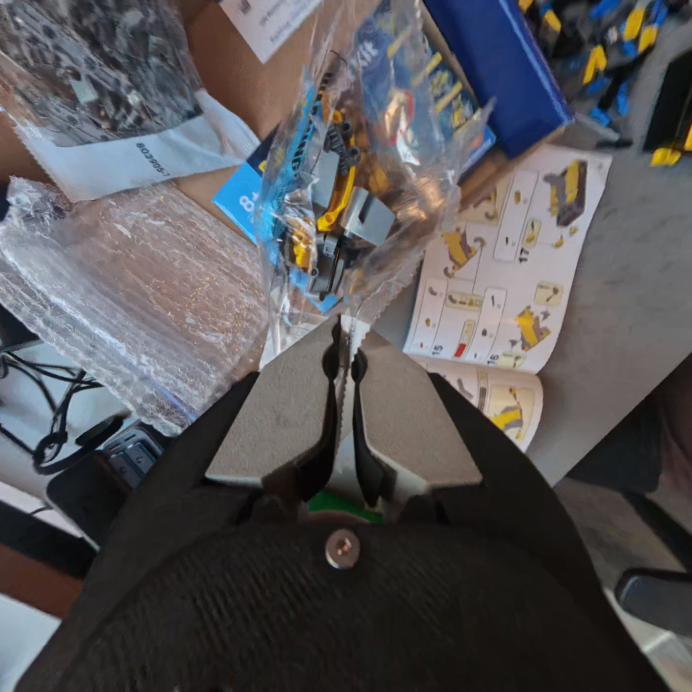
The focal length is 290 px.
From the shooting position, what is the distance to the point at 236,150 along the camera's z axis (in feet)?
0.72

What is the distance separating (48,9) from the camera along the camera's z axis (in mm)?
138

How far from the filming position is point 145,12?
151 millimetres

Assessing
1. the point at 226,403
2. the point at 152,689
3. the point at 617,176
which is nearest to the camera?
the point at 152,689

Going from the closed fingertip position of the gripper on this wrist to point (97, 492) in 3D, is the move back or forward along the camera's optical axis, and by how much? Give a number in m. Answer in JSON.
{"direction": "forward", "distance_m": 0.087}

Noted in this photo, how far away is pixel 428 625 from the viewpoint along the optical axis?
4.2cm

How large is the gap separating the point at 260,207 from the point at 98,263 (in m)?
0.15

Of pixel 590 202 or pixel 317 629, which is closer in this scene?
pixel 317 629

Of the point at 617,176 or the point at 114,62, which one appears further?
the point at 617,176

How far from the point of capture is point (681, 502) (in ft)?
3.73

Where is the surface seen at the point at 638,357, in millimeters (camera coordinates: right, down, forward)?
(268, 10, 266)

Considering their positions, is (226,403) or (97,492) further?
(97,492)

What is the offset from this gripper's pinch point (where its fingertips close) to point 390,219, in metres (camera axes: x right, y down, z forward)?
(0.025, -0.055, 0.007)

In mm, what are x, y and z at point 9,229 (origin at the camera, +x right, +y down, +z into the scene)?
(-197, -68, 170)

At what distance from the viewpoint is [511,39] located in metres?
0.17

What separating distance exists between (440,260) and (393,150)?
0.13m

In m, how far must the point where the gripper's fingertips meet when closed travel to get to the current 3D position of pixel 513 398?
0.19

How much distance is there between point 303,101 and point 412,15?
0.240 feet

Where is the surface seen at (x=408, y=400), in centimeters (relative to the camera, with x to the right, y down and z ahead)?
(1.8, 1.6, 8.5)

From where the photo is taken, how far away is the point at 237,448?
71 millimetres

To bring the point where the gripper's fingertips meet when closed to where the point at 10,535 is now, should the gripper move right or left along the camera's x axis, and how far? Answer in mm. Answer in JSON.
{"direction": "left", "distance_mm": 355}

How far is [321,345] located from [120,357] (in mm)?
163

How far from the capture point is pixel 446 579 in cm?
4.6

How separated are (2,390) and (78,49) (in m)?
0.31

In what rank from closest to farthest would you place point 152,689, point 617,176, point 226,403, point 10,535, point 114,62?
point 152,689 < point 226,403 < point 114,62 < point 617,176 < point 10,535

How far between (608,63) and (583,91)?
0.02 metres

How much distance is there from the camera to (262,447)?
0.07 m
